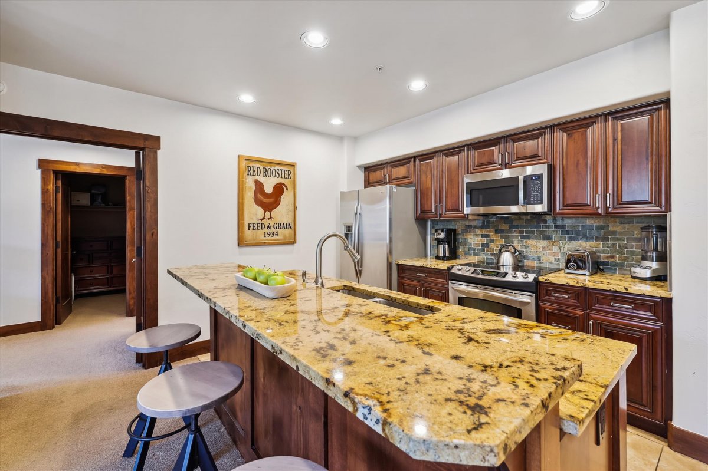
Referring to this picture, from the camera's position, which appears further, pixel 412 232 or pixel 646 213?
pixel 412 232

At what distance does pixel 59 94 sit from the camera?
2689 millimetres

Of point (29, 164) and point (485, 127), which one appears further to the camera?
point (29, 164)

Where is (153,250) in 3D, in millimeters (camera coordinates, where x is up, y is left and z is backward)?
(-146, 1906, -3068)

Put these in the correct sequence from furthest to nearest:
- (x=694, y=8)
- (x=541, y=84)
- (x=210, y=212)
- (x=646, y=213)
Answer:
(x=210, y=212), (x=541, y=84), (x=646, y=213), (x=694, y=8)

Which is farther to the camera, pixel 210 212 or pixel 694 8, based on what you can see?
pixel 210 212

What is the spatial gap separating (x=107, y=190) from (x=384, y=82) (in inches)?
237

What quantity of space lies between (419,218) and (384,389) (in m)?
3.39

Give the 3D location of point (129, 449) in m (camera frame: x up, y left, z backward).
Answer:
(-1.23, 1.29, -1.86)

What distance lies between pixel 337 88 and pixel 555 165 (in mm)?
1999

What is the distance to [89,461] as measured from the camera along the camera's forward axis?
1.82 metres

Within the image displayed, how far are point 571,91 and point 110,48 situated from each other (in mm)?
3390

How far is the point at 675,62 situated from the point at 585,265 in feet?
4.79

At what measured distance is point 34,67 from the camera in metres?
2.56

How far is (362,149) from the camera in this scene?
4.42 metres

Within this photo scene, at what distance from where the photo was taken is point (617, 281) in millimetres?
2309

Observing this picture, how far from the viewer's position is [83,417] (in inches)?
88.3

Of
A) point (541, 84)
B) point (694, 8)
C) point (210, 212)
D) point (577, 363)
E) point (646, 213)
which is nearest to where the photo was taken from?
point (577, 363)

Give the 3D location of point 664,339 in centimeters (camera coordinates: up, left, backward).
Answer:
(-64, -191, -199)

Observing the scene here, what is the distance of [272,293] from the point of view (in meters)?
1.49

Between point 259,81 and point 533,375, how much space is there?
290cm

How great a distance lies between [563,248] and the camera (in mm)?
2980

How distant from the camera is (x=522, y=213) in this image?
2949 millimetres
